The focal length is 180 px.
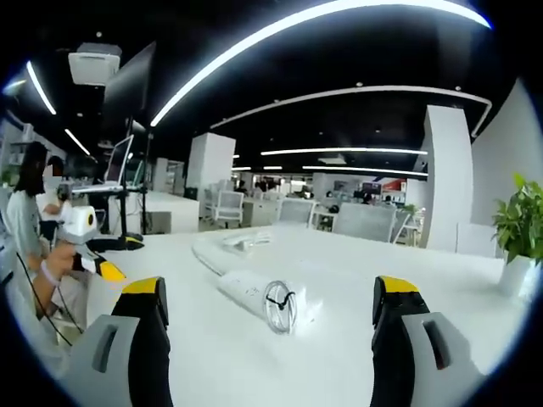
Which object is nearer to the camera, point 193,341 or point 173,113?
point 193,341

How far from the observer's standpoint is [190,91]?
2619mm

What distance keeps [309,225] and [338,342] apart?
1.876 metres

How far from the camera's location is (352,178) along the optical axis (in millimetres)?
4138

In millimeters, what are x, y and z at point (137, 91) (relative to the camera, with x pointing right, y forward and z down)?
(-550, 479, -464)

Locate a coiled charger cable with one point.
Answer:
(278,307)

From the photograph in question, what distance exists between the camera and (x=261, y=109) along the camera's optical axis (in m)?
3.222

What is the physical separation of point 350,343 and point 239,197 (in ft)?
10.407

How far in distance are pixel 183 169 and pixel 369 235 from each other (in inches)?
198.05

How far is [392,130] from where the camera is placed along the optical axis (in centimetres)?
277.7

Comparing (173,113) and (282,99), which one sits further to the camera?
(173,113)

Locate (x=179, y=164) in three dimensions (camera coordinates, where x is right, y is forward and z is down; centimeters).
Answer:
(-268.9, 473.4, -114.8)

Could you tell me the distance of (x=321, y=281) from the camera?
1.379 feet

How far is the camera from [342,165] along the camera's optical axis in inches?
166.21

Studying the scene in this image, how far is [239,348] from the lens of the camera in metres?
0.189

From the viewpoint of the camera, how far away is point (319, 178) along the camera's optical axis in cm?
446.5

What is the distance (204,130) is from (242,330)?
5.153 meters

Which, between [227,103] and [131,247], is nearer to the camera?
[131,247]
